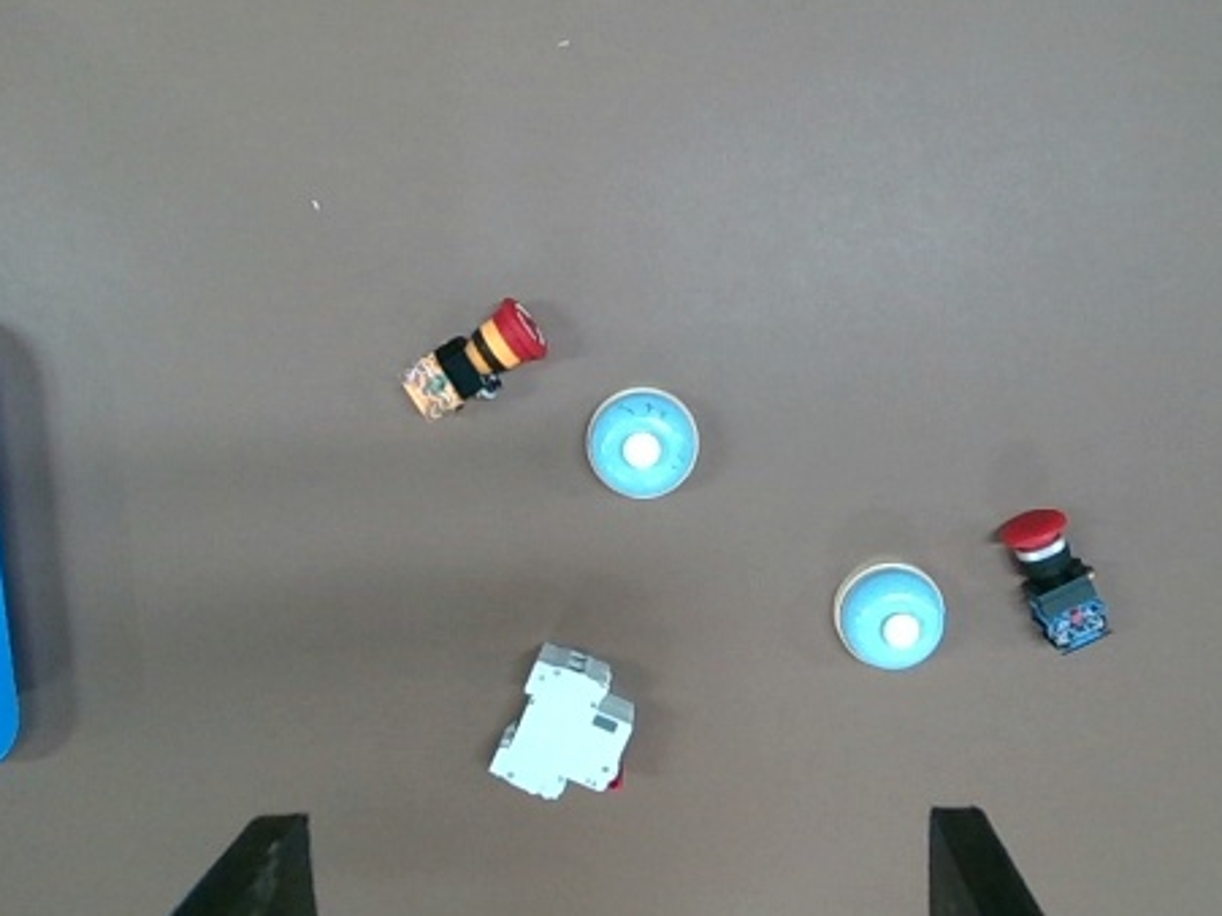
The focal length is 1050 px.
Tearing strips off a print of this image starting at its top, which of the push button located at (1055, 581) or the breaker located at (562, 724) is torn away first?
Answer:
the push button
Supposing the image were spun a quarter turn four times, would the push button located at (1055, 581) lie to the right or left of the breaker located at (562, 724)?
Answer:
right
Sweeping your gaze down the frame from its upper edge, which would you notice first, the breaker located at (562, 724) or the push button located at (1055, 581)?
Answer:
the push button
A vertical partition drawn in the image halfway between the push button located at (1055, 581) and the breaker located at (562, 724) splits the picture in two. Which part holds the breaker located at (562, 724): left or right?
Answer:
left
